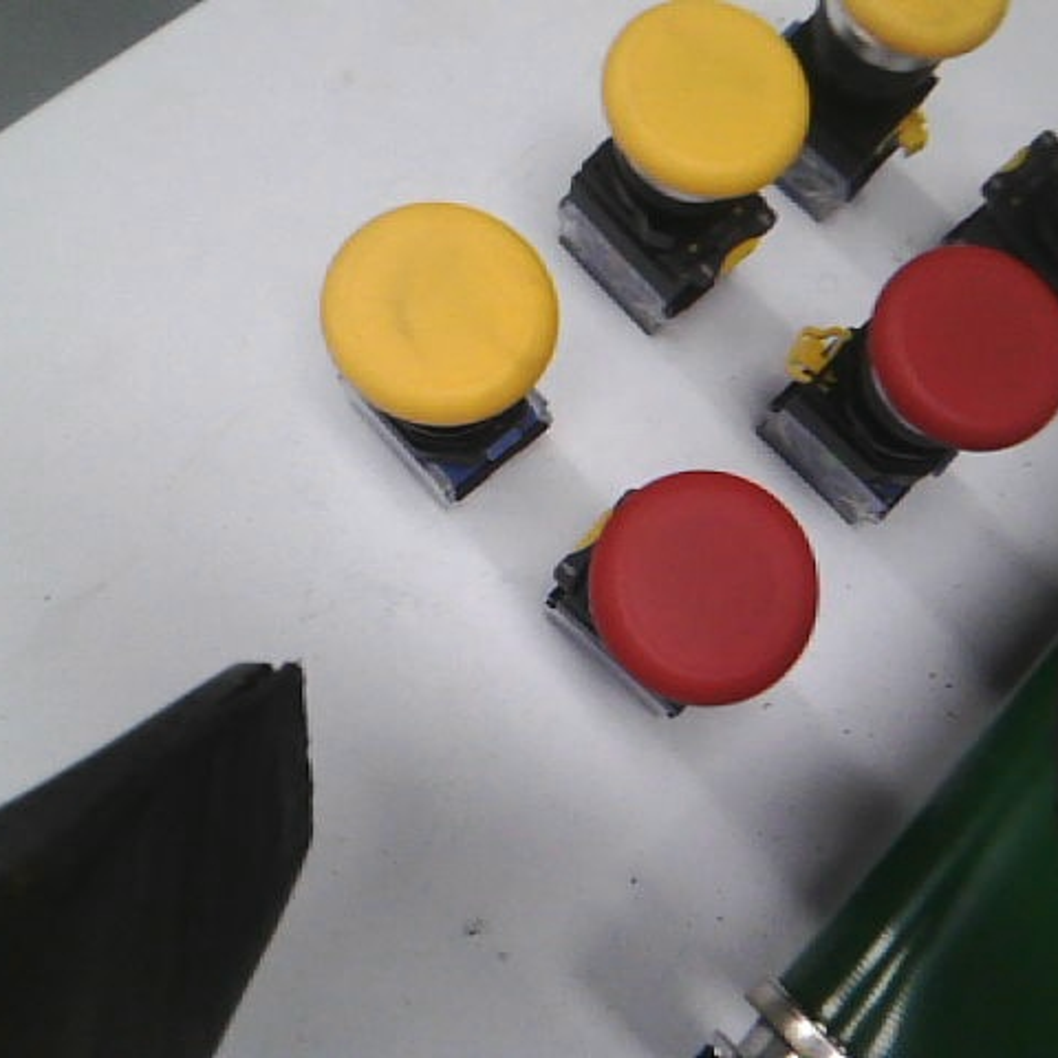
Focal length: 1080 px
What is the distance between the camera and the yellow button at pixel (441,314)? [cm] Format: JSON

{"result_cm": 17.5}

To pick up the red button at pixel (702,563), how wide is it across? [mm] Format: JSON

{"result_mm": 37}

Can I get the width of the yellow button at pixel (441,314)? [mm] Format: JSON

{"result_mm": 37}

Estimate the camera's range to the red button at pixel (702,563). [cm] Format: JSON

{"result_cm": 17.5}

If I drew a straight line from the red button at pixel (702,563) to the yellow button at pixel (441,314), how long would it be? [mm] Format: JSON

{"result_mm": 58}

